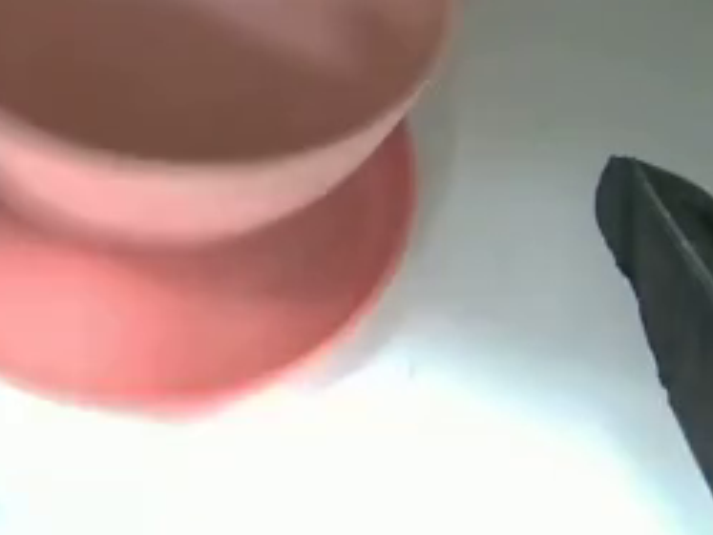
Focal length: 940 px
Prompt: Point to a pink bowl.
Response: (178,7)

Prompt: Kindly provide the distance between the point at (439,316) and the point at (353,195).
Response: 4.6 centimetres

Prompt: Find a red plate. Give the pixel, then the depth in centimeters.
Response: (136,307), 26.5 centimetres

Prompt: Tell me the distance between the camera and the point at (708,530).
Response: 28.8 centimetres

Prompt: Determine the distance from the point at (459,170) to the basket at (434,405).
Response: no basket visible

